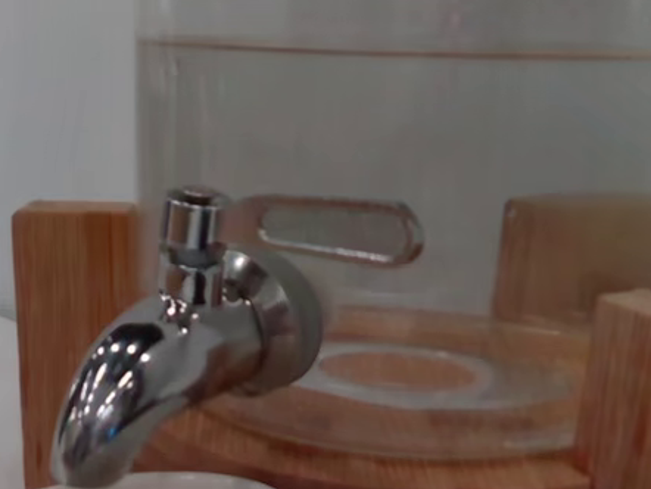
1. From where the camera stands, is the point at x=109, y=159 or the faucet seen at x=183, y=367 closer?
The faucet seen at x=183, y=367
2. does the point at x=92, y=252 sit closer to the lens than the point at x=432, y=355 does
No
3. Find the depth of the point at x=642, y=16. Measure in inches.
About 8.6 inches
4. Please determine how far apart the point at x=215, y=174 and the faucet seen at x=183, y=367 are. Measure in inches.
About 2.0 inches
